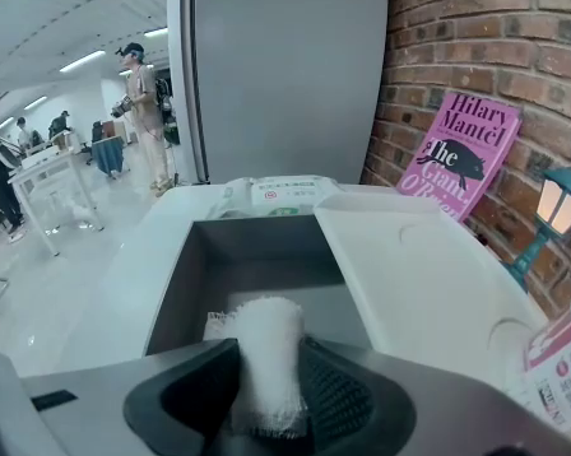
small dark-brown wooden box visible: false
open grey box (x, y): (x=261, y=268)
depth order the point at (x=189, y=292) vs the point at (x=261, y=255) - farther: the point at (x=261, y=255)
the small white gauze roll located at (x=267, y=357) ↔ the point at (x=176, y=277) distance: 7.8 cm
